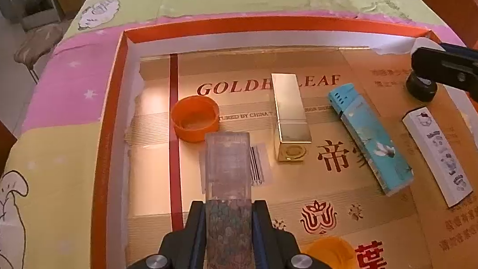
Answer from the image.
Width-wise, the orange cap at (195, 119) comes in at 31 mm.
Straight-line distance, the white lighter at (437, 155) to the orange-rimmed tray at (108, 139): 215 mm.
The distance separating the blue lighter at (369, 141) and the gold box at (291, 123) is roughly 54 mm.
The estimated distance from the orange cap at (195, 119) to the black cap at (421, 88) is 188 mm.
